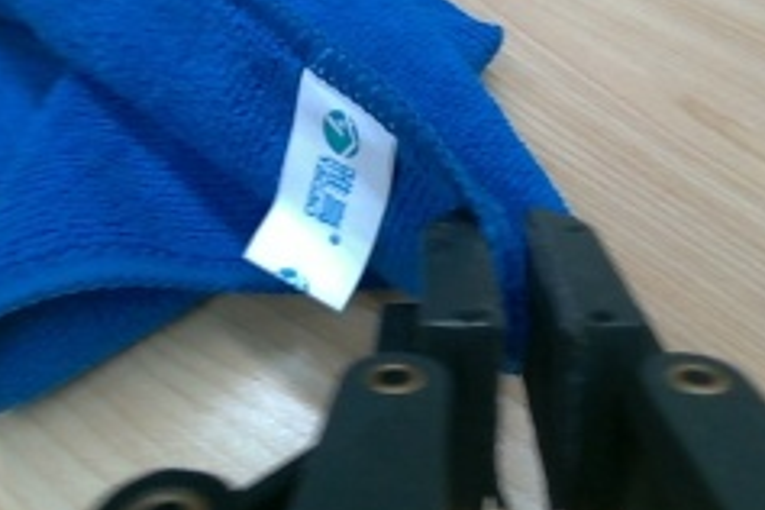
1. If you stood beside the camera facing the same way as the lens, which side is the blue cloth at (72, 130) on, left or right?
left
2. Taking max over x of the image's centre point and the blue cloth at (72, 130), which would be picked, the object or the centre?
the centre
